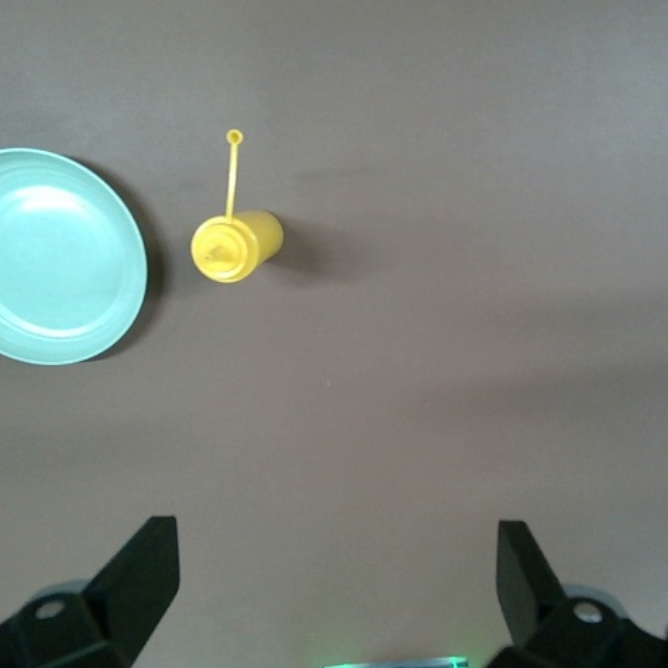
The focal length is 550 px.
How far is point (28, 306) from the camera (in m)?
0.526
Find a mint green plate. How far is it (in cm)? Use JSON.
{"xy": [34, 252], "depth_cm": 51.6}
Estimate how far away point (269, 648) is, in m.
0.646
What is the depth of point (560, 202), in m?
0.528
